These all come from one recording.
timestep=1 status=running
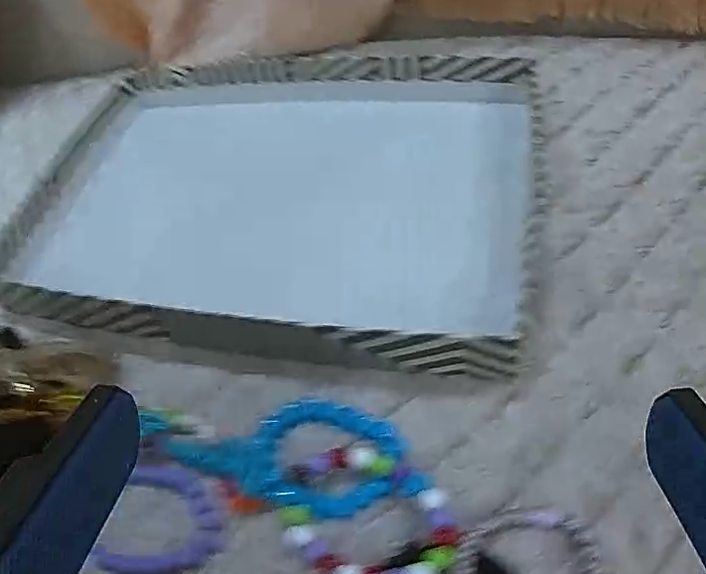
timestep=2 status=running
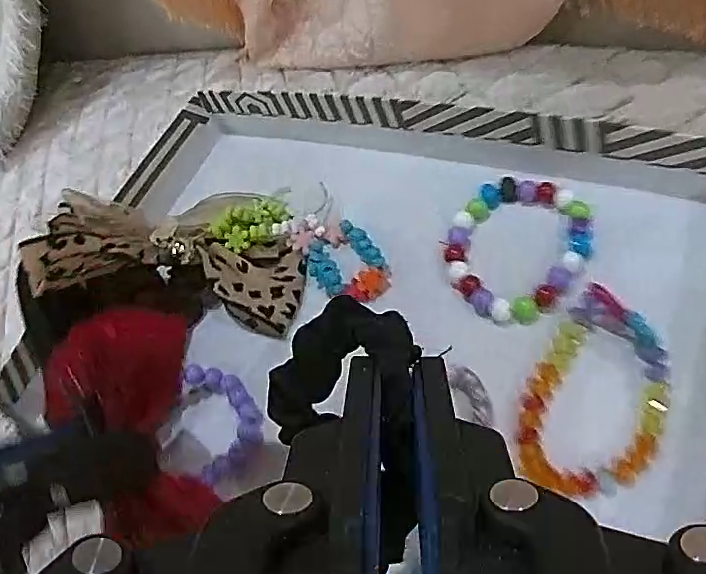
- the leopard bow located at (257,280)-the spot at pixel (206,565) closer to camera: the spot at pixel (206,565)
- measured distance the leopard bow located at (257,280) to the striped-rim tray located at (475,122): 125 mm
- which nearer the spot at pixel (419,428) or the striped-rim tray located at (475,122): the spot at pixel (419,428)
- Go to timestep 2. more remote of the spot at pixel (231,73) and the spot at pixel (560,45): the spot at pixel (231,73)
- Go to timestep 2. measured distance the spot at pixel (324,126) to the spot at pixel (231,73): 159 mm
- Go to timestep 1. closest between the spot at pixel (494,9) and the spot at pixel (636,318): the spot at pixel (636,318)
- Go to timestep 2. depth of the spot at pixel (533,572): 69 mm
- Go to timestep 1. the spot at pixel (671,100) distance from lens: 384 mm
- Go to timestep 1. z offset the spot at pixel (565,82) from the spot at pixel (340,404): 138 mm
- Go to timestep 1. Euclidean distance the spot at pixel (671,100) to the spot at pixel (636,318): 201 mm
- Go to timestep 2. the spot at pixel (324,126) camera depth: 329 mm
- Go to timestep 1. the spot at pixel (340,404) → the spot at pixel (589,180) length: 202 mm
